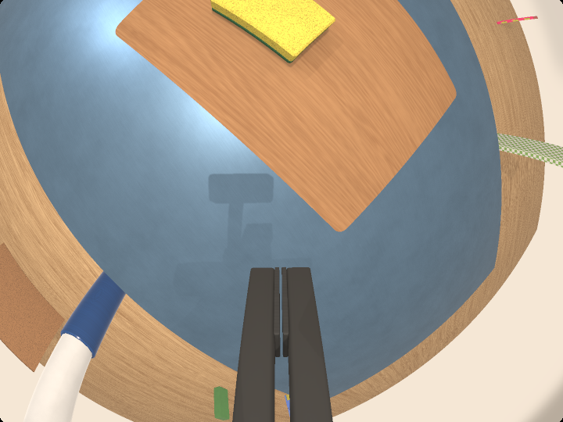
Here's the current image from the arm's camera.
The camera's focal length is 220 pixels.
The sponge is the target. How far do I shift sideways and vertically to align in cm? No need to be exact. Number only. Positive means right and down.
(0, -17)
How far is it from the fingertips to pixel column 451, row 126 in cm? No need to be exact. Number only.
36
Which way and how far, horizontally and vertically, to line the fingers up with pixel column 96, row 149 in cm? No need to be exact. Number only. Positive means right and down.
(-21, -6)
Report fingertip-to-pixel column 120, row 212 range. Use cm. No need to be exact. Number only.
22
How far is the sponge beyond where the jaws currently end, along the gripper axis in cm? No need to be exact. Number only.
14
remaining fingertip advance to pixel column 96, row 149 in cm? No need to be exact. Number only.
12
